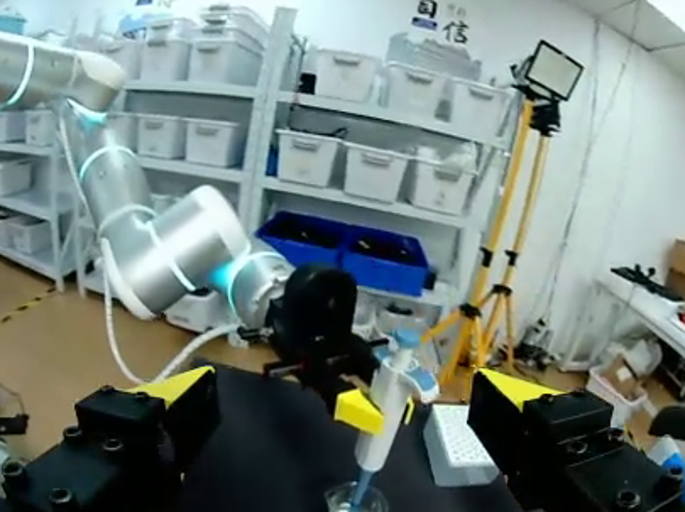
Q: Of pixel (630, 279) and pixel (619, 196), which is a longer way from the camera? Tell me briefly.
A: Between pixel (630, 279) and pixel (619, 196), the more distant from the lens is pixel (619, 196).
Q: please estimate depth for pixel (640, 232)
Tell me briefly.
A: Pixel (640, 232) has a depth from the camera of 2.13 meters.
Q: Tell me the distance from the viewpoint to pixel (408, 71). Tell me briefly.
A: The depth of pixel (408, 71) is 1.47 meters.
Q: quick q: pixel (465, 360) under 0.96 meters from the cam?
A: No
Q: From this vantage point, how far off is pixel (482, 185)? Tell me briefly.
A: Pixel (482, 185) appears at a camera distance of 1.99 meters.
